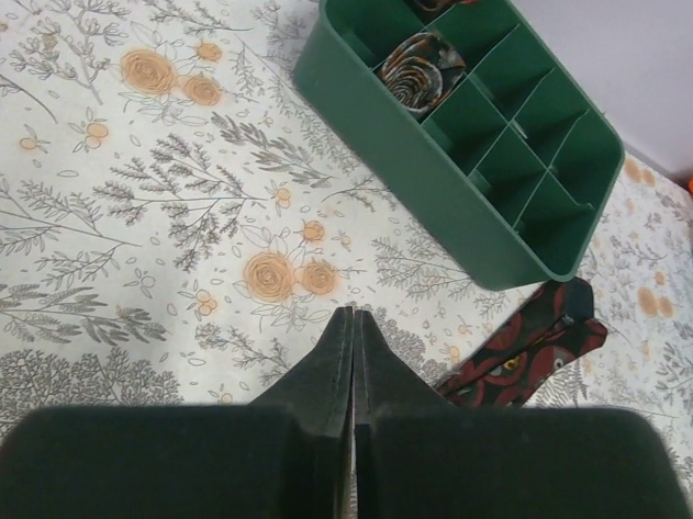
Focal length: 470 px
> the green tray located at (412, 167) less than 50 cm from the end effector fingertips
yes
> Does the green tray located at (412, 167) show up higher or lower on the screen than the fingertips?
higher
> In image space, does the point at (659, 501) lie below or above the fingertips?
below
